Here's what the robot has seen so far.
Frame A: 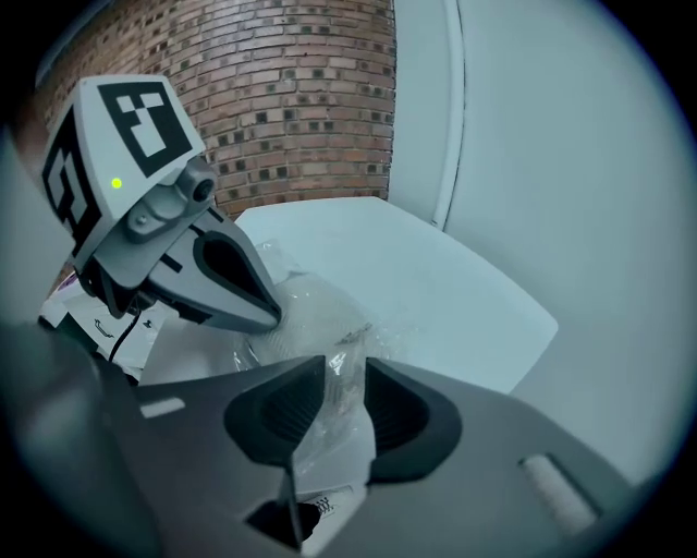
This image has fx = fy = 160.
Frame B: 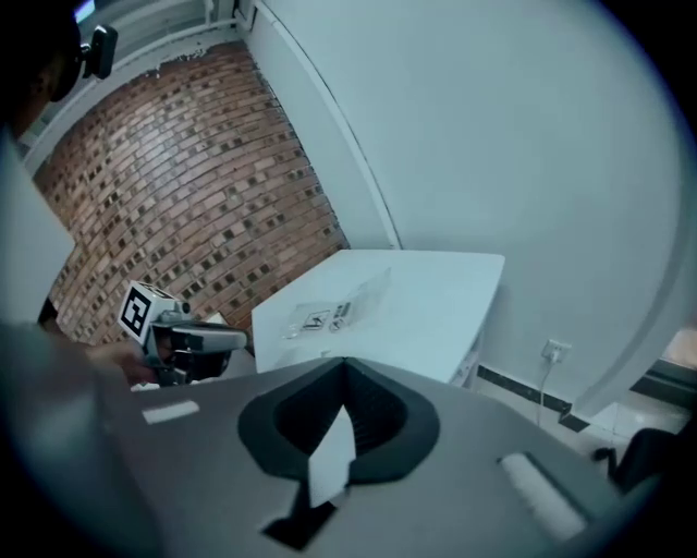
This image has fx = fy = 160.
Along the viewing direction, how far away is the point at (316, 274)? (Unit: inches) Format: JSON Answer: {"answer_in": 31.7}
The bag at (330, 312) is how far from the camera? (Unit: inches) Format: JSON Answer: {"answer_in": 17.9}
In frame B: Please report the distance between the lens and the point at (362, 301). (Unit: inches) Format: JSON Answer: {"answer_in": 17.1}
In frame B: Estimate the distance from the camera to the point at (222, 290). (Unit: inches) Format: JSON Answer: {"answer_in": 28.8}
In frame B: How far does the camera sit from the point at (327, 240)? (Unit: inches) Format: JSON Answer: {"answer_in": 38.8}
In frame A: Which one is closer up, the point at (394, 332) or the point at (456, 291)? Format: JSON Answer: {"answer": "point at (394, 332)"}
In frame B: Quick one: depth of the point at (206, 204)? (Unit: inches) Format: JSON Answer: {"answer_in": 24.5}
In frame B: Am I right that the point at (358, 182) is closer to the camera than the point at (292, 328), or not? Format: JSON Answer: {"answer": false}
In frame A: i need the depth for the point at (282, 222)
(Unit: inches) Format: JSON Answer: {"answer_in": 17.8}
